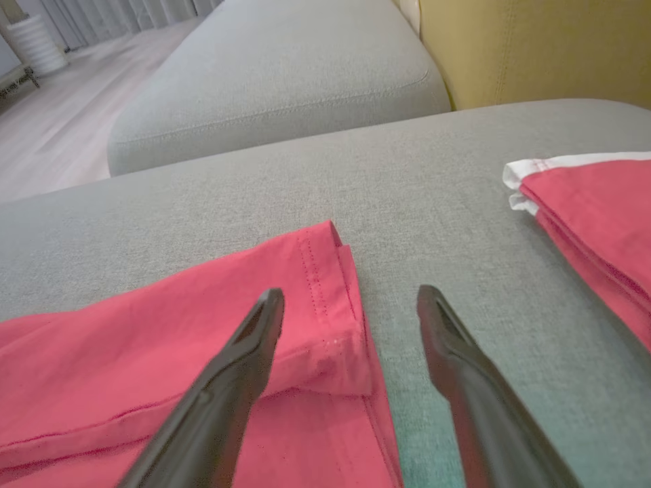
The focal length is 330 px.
(1) Hey, which is nearer the camera, the point at 123,158 or the yellow backrest at 575,47?
Solution: yellow backrest at 575,47
(2) Hey, which is nearer the camera, the point at 485,325 or the point at 194,58?
Solution: point at 485,325
(3) Hey, which is nearer the camera, the point at 12,217 or the point at 318,420?
Solution: point at 318,420
(4) Hey, which is nearer the camera, the point at 406,257 or the point at 265,435?
Solution: point at 265,435
